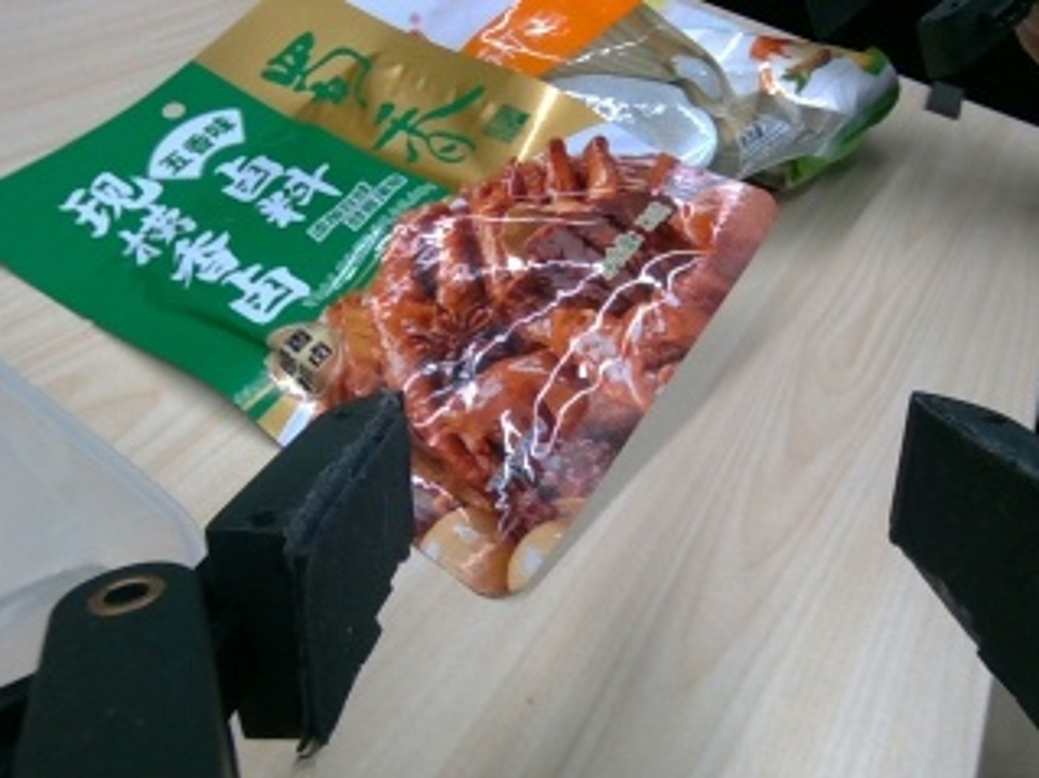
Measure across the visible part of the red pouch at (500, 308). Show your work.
Physical span: about 10.0 cm
Endpoints: (391, 234), (646, 409)
Span in pixels = sqrt((646 - 391)^2 + (409 - 234)^2) = 309 px
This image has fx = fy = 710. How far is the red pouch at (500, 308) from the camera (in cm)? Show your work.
Distance from the camera = focal length * physical span / span in pixels = 710 * 10.0 / 309 = 23.0 cm
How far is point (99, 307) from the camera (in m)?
0.22
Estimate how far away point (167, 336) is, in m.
0.21
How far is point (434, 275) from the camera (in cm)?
22.0
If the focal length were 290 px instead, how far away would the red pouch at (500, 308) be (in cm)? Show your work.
Distance from the camera = focal length * physical span / span in pixels = 290 * 10.0 / 309 = 9.4 cm
